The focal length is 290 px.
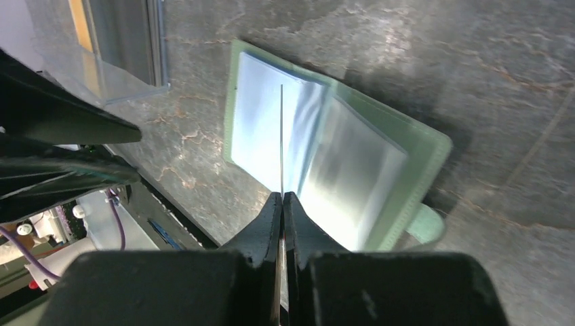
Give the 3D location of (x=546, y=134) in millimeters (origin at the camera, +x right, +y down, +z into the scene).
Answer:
(105, -12, 117)

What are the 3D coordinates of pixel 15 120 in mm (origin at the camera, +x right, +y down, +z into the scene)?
(-160, -26, 172)

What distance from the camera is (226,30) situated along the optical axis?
215mm

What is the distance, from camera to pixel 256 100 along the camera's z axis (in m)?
0.206

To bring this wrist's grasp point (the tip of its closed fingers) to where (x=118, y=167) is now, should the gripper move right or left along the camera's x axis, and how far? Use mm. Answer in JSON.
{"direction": "left", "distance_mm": 104}

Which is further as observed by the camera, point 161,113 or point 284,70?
point 161,113

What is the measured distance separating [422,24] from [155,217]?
1.455 feet

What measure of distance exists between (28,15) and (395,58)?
2.277 feet

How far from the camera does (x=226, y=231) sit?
1.069 ft

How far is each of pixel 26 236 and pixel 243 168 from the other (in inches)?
58.94

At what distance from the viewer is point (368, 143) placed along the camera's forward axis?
0.546ft

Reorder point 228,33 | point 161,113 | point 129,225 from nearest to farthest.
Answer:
point 228,33 → point 161,113 → point 129,225

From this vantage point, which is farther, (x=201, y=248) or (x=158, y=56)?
(x=201, y=248)

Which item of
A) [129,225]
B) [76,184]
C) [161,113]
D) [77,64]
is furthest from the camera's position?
[129,225]

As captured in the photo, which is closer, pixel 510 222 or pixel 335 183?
pixel 510 222

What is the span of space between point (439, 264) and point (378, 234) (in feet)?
0.513

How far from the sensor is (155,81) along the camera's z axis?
11.58 inches

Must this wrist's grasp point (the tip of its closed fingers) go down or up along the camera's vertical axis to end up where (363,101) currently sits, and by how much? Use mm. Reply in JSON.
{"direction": "up", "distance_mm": 52}

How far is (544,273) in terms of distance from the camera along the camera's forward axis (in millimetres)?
135

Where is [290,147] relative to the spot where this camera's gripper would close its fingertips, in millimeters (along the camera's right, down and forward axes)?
(4, -29, 55)

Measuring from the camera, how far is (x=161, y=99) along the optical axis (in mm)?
317

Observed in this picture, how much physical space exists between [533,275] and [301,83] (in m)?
0.155

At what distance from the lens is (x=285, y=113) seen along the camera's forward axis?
195 millimetres

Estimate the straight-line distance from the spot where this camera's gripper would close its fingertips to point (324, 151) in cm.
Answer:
5.4

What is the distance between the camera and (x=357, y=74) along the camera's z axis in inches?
6.34

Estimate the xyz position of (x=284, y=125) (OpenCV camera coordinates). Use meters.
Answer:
(-0.001, -0.026, 0.200)

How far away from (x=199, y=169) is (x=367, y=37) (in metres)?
0.225
